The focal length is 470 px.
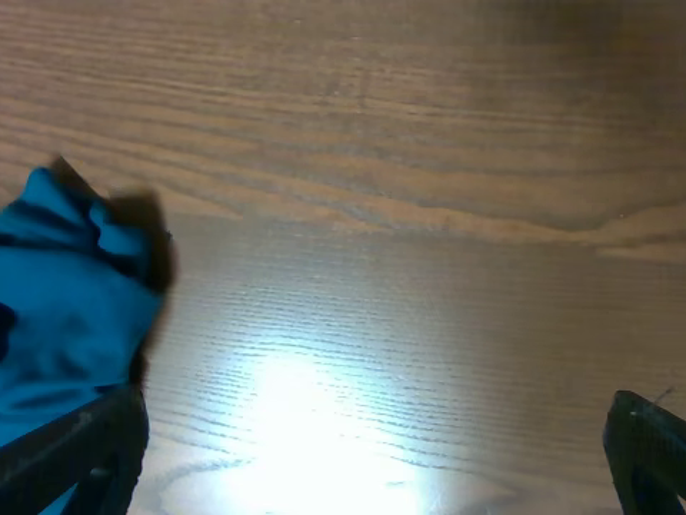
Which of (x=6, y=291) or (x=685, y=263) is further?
(x=6, y=291)

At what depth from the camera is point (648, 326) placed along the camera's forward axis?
0.301 m

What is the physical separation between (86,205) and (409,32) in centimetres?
25.6

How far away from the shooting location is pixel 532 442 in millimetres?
321

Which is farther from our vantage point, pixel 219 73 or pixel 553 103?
pixel 219 73

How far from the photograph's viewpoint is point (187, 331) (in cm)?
35.2

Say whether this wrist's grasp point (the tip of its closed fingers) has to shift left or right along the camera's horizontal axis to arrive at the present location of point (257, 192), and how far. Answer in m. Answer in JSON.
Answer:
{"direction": "left", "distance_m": 0.066}

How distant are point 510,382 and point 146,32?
35.7 centimetres

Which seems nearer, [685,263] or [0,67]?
[685,263]

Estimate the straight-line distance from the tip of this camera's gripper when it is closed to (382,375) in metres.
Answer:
0.245

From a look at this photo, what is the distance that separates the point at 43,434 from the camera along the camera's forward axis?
2.90 inches

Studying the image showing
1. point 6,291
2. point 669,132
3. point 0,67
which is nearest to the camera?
point 669,132

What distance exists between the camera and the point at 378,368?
0.333 metres

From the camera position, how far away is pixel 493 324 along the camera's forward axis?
317 millimetres

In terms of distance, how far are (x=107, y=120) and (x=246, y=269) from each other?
0.147 m

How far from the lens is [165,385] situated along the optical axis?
35.9 centimetres

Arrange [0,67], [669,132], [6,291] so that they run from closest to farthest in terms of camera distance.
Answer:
[669,132], [6,291], [0,67]

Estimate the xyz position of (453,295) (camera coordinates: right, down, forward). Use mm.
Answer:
(78, 26, 320)

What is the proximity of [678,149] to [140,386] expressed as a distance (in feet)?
1.368

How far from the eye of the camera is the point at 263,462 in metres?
0.353

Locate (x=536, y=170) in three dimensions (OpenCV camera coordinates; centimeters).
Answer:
(13.1, -5.8, 30.3)

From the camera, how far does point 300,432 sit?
1.137 ft

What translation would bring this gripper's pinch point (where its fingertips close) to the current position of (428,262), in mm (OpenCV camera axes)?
(53, -31, 226)

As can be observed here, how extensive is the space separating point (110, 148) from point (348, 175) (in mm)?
175

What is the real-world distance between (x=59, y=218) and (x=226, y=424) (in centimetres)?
18.8

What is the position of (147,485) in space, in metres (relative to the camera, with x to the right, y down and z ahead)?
(-0.151, 0.177, 0.370)

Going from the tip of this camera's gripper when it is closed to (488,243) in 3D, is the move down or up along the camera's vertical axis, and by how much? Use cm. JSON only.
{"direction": "up", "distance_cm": 4.4}
